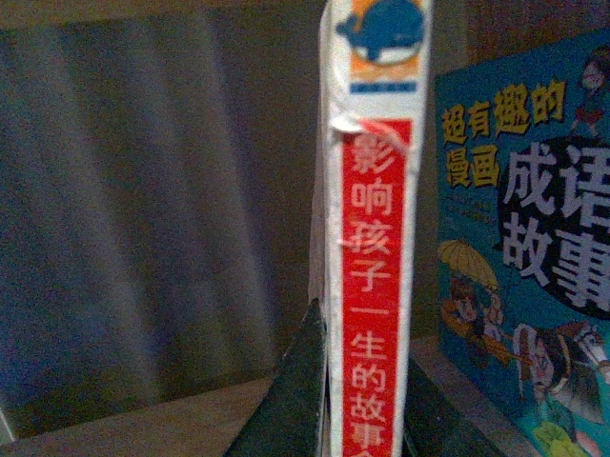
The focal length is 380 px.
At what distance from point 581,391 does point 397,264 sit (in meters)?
0.215

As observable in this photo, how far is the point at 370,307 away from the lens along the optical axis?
63 mm

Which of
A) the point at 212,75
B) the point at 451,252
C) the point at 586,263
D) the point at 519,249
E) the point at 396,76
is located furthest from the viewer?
the point at 212,75

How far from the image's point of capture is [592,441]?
20.5cm

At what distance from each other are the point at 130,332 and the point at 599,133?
0.465 m

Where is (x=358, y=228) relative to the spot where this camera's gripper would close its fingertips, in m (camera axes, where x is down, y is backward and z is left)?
(-0.022, 0.041, 0.000)

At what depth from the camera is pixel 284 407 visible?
0.067m

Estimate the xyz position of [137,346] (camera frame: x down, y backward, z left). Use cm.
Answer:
(13.4, -45.1, 19.9)

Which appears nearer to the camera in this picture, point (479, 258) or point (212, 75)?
point (479, 258)

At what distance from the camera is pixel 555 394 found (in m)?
0.225

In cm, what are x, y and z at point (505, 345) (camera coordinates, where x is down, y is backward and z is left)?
(7.8, -26.4, -14.1)

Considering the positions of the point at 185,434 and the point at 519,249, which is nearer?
the point at 519,249

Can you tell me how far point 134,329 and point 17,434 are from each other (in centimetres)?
15.0

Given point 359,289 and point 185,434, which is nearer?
point 359,289

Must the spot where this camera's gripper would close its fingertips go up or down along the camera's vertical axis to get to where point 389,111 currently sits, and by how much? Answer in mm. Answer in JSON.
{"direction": "up", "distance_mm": 39}

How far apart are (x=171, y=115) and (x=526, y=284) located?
355 mm

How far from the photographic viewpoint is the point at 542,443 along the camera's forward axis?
0.244m

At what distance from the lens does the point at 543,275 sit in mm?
218

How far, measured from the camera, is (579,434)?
8.36 inches

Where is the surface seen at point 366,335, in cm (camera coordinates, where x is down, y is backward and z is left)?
(1.7, -6.3, -1.0)

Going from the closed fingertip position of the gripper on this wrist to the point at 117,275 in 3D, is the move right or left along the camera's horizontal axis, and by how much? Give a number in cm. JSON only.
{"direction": "left", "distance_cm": 21.9}

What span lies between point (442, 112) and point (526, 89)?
3.23 inches

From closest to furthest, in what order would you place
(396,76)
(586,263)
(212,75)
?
(396,76) < (586,263) < (212,75)

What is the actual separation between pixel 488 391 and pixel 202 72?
1.292ft

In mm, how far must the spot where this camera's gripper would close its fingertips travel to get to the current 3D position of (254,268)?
360

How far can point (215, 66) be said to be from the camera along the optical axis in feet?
1.280

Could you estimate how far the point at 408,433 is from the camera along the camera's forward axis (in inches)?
2.52
